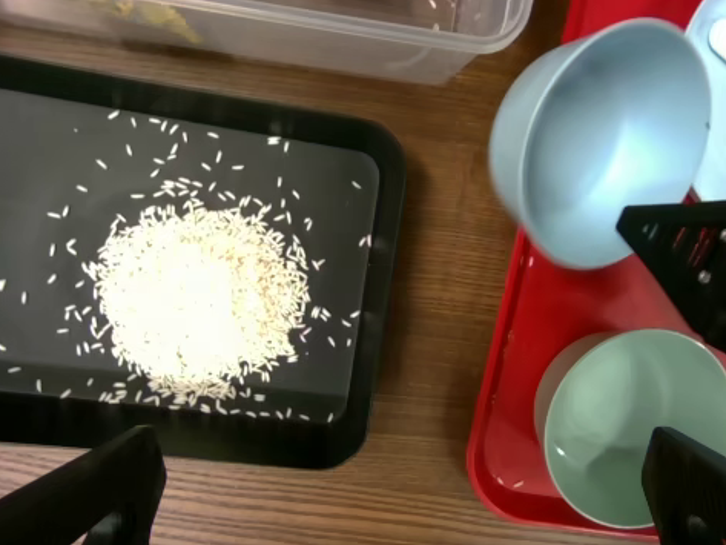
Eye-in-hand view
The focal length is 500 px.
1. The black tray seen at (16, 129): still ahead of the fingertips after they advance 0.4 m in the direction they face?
no
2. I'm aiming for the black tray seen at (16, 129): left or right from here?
For the black tray seen at (16, 129), it's left.
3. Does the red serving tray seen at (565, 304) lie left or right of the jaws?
That's right.
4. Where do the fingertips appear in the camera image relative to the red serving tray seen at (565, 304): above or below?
In the camera image, the fingertips are below the red serving tray seen at (565, 304).
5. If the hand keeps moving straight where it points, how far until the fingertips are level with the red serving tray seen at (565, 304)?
0.208 m more.
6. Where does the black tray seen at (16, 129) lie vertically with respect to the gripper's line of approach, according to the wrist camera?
Just 0.027 m up.
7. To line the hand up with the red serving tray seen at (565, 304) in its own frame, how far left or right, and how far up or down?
Move 0.102 m right and 0.084 m down.
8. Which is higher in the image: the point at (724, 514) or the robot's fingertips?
The robot's fingertips are higher in the image.
